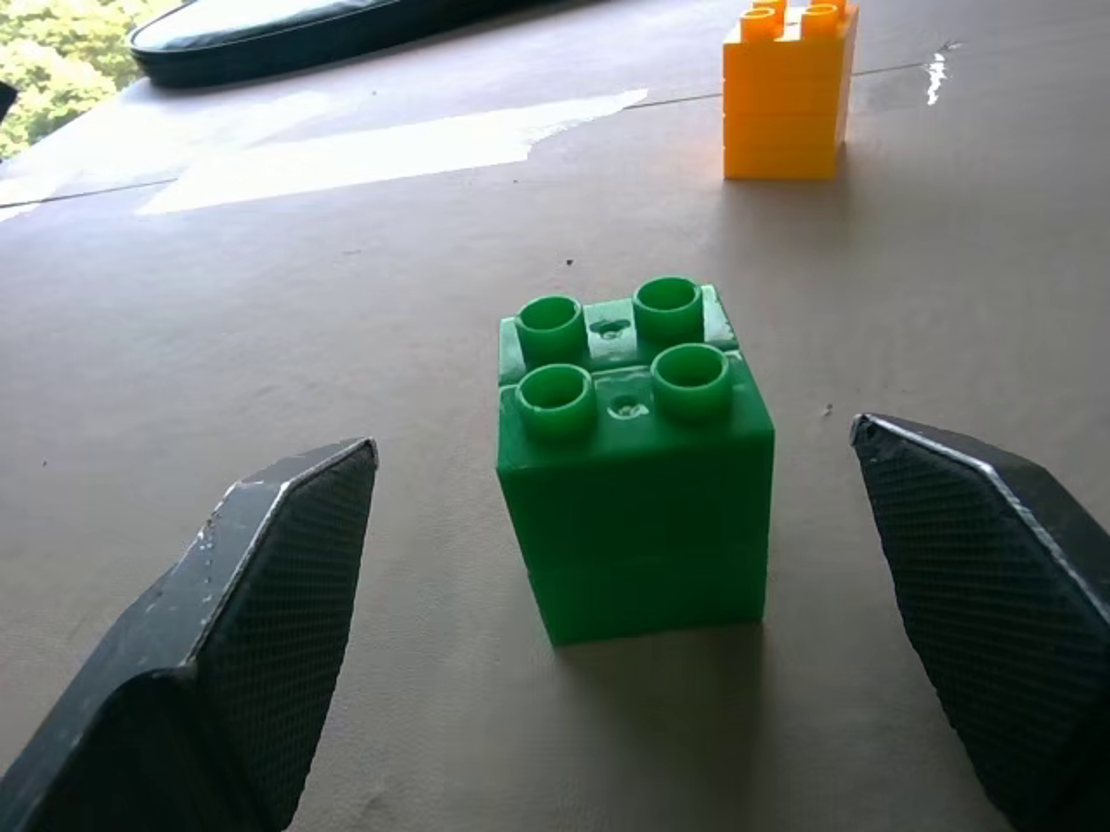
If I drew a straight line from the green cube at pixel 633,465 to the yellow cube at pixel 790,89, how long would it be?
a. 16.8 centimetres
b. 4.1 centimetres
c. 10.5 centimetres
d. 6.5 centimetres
a.
